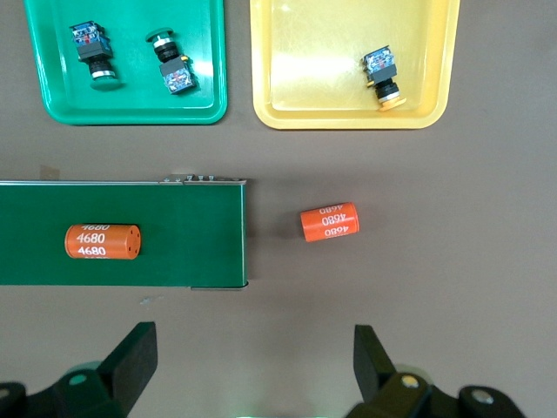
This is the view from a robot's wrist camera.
Q: the orange cylinder, width
Reply in plain English.
A: Looks like 4.4 centimeters.
Q: Give me the range from the camera to the yellow tray at [331, 117]. Reply in plain English.
A: That's 47.0 centimeters.
Q: Give me the range from the camera to the green tray at [131, 115]. Reply in plain English.
A: About 47.0 centimeters.
Q: What's the distance between the green tray at [131, 115] and the orange cylinder at [102, 240]? Reply in plain English.
A: It's about 17.8 centimeters.
